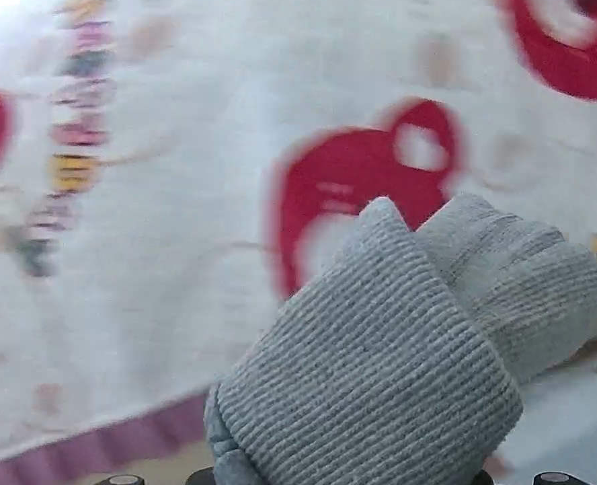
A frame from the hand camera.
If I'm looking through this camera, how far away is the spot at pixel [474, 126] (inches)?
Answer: 15.5 in
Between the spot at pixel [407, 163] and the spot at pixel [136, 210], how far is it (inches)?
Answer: 8.6 in
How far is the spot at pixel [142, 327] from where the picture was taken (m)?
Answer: 0.402 m
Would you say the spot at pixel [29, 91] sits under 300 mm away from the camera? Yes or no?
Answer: no
